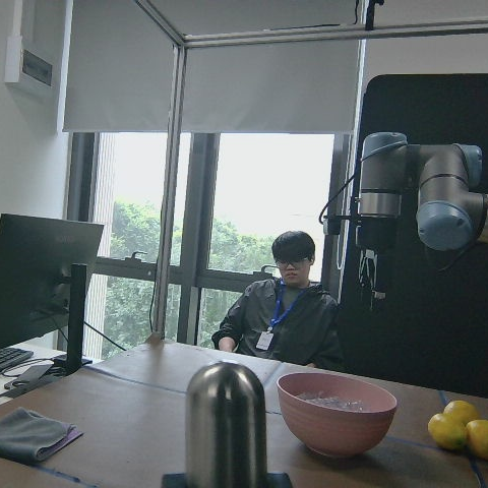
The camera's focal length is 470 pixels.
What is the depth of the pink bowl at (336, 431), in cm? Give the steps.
Real size: about 16.7 cm
Edge pixels: (281, 405), (390, 425)
Size in pixels = sqrt((390 - 281)^2 + (425 - 405)^2) = 111 px
Depth = focal length * real size / size in pixels = 470 * 16.7 / 111 = 70.7 cm
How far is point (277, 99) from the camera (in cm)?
262.1
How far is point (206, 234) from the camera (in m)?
2.84
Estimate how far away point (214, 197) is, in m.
2.84
